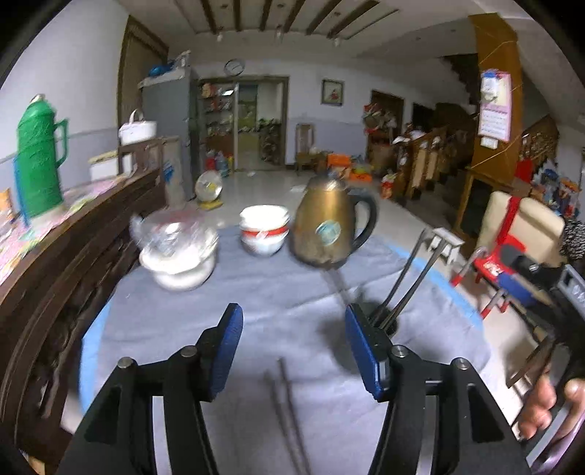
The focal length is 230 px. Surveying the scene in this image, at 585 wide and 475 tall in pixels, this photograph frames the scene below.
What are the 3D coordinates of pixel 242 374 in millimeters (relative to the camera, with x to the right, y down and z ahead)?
(-77, 191, 304)

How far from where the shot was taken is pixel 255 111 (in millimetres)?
4143

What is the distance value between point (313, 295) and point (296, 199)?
2.54m

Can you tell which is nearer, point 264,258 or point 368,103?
point 264,258

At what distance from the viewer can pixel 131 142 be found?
1.15 meters

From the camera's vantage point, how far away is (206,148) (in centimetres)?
381.5

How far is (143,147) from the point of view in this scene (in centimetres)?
116.9

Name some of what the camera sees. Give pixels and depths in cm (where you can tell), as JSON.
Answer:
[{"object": "cup", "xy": [386, 322], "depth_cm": 29.1}, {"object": "brass kettle", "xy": [329, 227], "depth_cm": 50.0}, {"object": "dark wooden sideboard", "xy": [73, 249]}, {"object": "green thermos", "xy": [38, 157]}]

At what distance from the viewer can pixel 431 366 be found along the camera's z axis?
66 mm

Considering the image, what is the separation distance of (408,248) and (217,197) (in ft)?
7.30

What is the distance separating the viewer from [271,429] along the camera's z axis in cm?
23.0

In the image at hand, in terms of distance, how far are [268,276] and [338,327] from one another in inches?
8.12

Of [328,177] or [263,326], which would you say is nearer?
[263,326]

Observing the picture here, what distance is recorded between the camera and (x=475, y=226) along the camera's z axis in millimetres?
1734

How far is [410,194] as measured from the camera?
2.90m

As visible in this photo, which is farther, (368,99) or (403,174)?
(368,99)

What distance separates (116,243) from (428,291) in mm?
840

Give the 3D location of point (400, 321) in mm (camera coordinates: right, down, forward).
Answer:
(221, 145, 406)
